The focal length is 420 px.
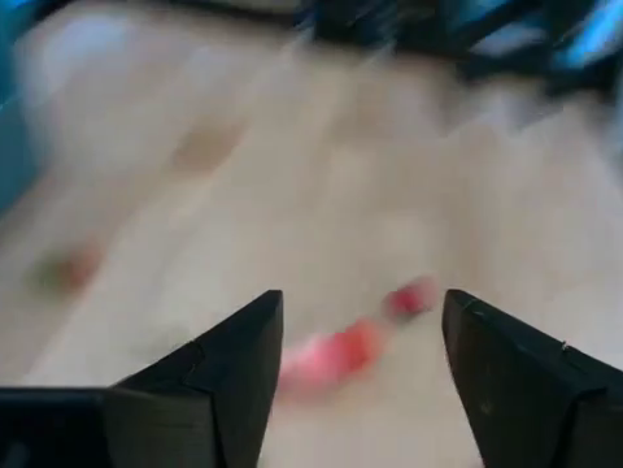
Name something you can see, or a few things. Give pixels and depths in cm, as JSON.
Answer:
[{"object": "strawberry", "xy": [332, 354], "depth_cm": 23.3}]

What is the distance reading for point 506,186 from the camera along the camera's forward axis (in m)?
0.400

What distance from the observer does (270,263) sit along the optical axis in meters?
0.302

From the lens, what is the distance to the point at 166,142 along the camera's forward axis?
37.8cm

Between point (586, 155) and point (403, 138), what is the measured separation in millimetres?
211

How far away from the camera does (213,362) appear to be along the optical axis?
0.223ft

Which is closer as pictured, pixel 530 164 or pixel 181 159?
pixel 181 159

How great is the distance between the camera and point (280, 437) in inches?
8.82

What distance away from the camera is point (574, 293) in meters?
0.320

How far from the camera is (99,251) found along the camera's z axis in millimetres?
290

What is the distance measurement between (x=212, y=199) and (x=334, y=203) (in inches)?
3.91

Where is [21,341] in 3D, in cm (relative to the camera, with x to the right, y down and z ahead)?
(-16.7, 6.2, 24.1)

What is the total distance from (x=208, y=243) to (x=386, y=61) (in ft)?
1.227

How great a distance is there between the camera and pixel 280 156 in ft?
1.263

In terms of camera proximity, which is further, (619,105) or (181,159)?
(619,105)

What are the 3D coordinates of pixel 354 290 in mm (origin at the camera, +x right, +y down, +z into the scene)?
(31, 40, 296)

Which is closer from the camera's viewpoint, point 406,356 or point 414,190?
point 406,356

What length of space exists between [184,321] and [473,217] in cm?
25.1
